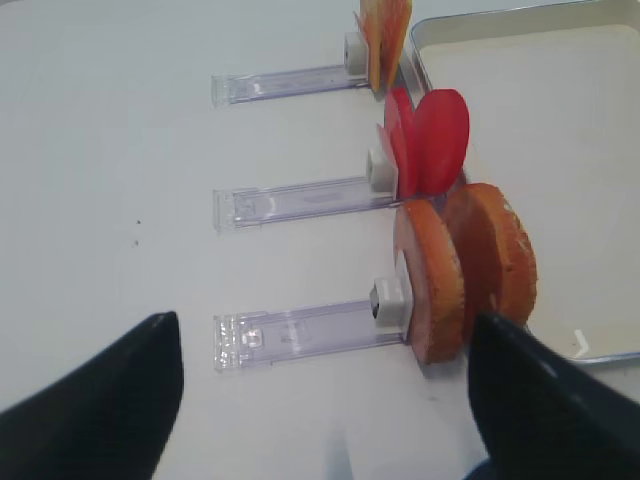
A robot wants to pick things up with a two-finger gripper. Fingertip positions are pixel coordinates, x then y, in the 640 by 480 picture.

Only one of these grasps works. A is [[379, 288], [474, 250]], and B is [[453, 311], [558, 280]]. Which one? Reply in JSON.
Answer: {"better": "A", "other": "finger_hits_object"}

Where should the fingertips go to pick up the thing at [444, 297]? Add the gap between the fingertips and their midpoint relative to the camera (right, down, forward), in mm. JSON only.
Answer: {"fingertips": [[390, 266], [462, 259]], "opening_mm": 41, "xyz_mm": [60, 26, 281]}

